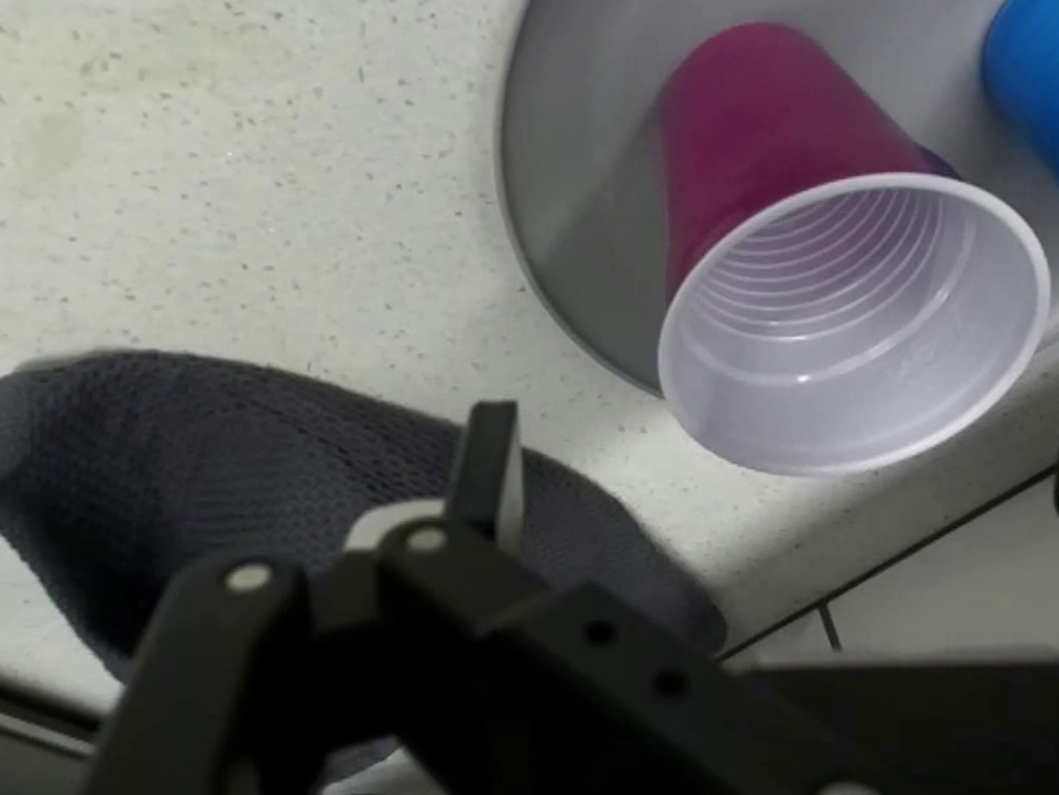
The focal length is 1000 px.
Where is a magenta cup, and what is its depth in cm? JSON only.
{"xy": [858, 277], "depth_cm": 29.2}
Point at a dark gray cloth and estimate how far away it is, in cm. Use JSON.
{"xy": [168, 460], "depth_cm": 39.0}
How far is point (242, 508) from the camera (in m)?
0.39
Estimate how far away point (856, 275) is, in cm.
29.2
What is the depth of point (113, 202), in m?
0.32
